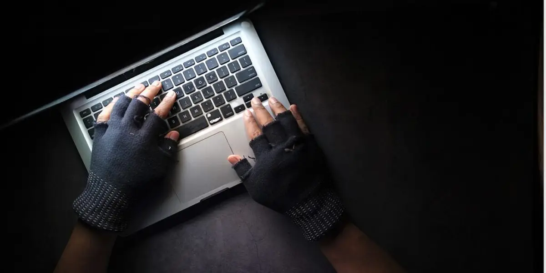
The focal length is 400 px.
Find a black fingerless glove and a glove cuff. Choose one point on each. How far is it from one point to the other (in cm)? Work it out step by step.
Black fingerless glove: pixel (123, 164), depth ≈ 58.7 cm
Glove cuff: pixel (103, 205), depth ≈ 58.8 cm
Gap across the image ≈ 6.8 cm
Depth gap = 58.8 − 58.7 = 0.1 cm
Distance = √(gap across the image² + depth gap²) = √(6.8² + 0.1²) = 6.8 cm
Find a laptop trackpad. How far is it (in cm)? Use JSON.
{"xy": [203, 167], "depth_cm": 60.5}
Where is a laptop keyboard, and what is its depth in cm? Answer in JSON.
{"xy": [200, 89], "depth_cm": 59.1}
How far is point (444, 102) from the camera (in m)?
0.607
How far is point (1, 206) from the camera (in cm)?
60.9
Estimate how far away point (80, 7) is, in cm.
47.6
